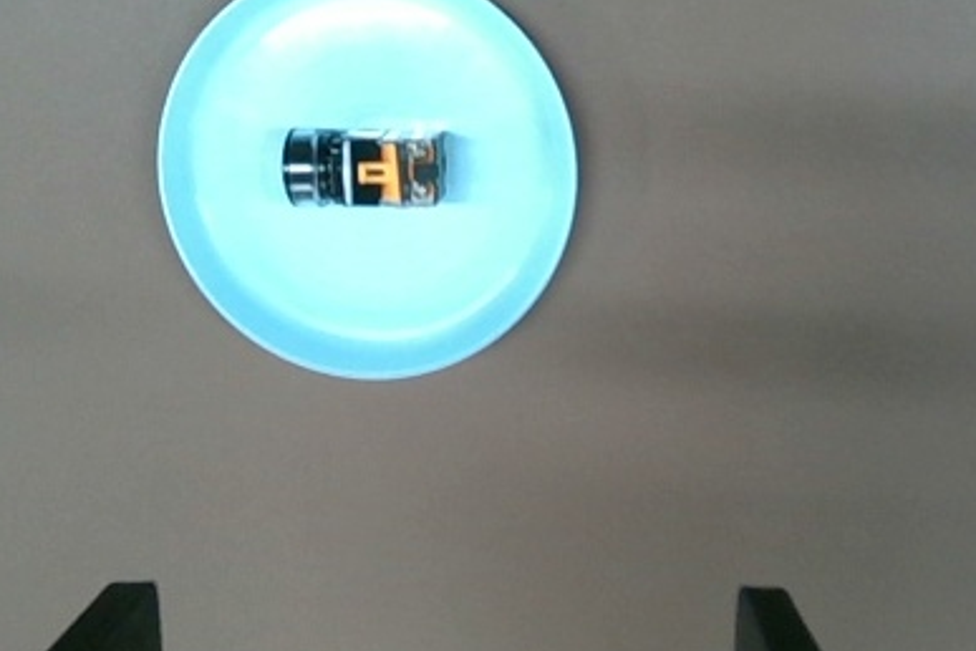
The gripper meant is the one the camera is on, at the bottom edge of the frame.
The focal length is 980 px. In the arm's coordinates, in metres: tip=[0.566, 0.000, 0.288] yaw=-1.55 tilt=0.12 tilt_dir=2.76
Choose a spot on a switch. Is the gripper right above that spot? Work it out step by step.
Switch: at (369, 172)
Where the gripper would land: (516, 283)
Offset right in the picture ≈ -0.060 m
Offset up in the picture ≈ 0.054 m
Picture right, in the arm's axes = (cos(yaw), sin(yaw)) = (cos(-1.55), sin(-1.55)) = (0.021, -1.000)
Picture up, in the arm's axes = (-sin(yaw), cos(yaw)) = (1.000, 0.021)
Move = offset right × picture right + offset up × picture up = -0.060 × (0.021, -1.000) + 0.054 × (1.000, 0.021) = (0.053, 0.061) m
Goal = tip + move = (0.566, 0.000) + (0.053, 0.061) = (0.619, 0.061) m
Length of the move = √(0.053² + 0.061²) = 0.081 m
Lined up (within 0.02 m)? 0.081 ≥ 0.02, so no
